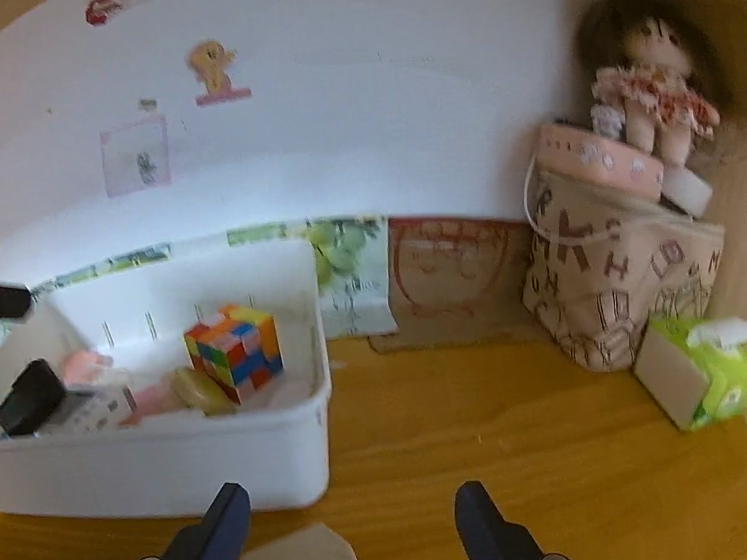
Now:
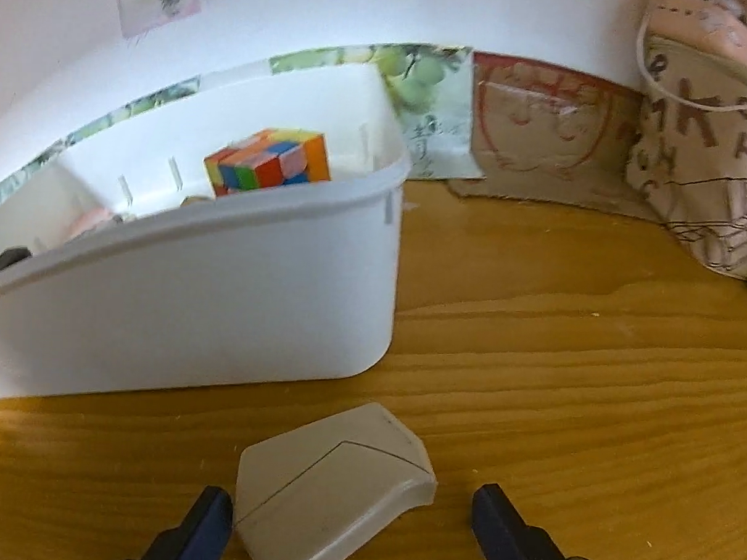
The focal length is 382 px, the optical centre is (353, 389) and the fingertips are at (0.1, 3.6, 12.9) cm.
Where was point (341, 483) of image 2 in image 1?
out of view
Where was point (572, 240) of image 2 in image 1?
[469, 375]
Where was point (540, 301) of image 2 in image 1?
[440, 434]
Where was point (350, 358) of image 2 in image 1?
[300, 496]
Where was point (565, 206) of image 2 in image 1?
[464, 346]
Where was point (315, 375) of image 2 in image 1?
[277, 507]
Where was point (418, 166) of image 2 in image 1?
[346, 322]
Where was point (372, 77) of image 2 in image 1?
[308, 255]
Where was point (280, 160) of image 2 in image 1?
[242, 343]
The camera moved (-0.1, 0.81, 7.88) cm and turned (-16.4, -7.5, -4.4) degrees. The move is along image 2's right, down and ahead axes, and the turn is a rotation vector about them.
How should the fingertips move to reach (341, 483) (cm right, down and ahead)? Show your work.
Match in image 1: out of view, so can't triangulate
Depth by eye ≈ 10.5 cm
Right of the camera = (x − centre x) × depth / focal length = (341 − 353) × 10.5 / 382 = -0.3 cm
Down from the camera = (y − centre y) × depth / focal length = (483 − 389) × 10.5 / 382 = 2.6 cm
From the fingertips = (right, down, depth) − fingertips = (-0.3, 2.6, 10.5) − (0.1, 3.6, 12.9) = (-0.4, -1.0, -2.4) cm
Between the fingers? maybe
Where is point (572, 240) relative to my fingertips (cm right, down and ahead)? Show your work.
Match in image 1: (469, 375)
Lens distortion: too large to triangulate
Depth by eye ≈ 19.6 cm
Right of the camera ≈ 13.7 cm
Down from the camera ≈ -9.3 cm
From the fingertips = (right, down, depth) − fingertips = (13.7, -9.3, 19.6) − (0.1, 3.6, 12.9) = (13.6, -12.9, 6.7) cm
Between the fingers? no
